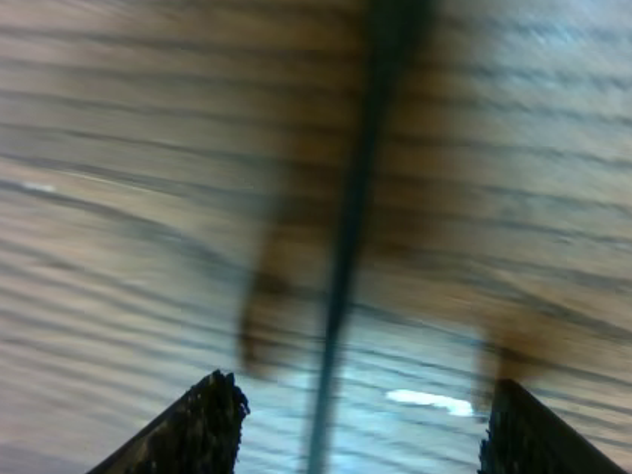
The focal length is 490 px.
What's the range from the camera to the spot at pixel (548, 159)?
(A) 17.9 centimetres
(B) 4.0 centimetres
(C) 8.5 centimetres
(C)
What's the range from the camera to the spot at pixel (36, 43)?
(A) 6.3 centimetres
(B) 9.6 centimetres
(B)
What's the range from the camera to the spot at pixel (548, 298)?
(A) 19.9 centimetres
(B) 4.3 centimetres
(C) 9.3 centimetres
(C)
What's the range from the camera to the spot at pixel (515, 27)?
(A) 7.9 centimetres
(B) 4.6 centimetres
(A)
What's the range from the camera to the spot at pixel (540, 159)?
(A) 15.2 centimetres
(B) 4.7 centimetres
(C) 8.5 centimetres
(C)
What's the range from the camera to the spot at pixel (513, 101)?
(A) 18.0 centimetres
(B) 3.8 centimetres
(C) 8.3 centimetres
(C)
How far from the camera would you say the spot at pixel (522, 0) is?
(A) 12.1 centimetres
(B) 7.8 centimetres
(B)
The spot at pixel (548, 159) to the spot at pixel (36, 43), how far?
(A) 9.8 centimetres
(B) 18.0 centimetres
(A)
